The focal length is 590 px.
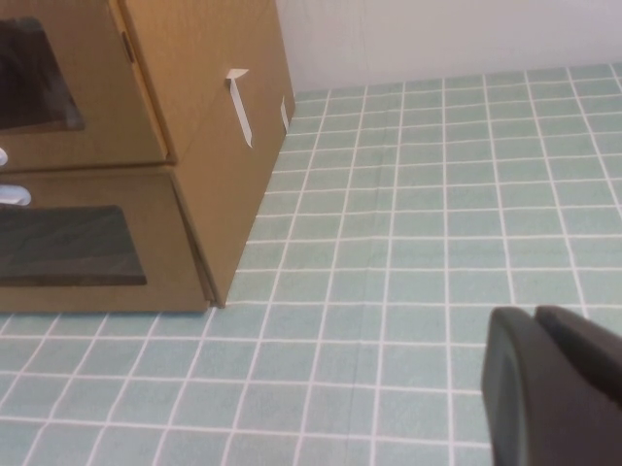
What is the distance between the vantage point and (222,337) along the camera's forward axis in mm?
463

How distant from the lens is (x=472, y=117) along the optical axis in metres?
0.652

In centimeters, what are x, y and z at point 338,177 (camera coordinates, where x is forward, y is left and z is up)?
(60.9, -3.7, 6.5)

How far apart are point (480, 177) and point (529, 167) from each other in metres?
0.046

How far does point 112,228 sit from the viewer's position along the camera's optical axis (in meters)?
0.441

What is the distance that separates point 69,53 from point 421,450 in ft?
1.045

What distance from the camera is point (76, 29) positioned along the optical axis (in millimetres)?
338

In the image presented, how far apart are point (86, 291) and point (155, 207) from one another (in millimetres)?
127

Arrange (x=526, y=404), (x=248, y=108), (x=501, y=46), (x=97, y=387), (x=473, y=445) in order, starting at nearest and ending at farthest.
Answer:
(x=526, y=404)
(x=473, y=445)
(x=97, y=387)
(x=248, y=108)
(x=501, y=46)

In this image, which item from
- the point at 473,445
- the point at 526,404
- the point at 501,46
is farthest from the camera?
the point at 501,46

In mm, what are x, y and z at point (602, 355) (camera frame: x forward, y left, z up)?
(86, -43, -17)

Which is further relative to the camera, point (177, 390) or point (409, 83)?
point (409, 83)

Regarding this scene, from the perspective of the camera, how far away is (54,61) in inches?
13.90

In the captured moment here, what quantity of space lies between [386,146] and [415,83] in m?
0.145

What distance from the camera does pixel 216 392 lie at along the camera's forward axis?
423 millimetres

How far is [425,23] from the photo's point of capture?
701 mm

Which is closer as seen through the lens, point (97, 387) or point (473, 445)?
point (473, 445)

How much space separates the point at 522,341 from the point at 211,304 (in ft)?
1.374

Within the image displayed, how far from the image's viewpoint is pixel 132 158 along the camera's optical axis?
1.283ft

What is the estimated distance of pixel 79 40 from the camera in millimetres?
342

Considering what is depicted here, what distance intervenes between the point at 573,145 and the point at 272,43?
327 mm

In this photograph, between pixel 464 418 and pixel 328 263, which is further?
pixel 328 263

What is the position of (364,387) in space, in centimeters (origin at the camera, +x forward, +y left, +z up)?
(40.5, -4.2, -10.2)
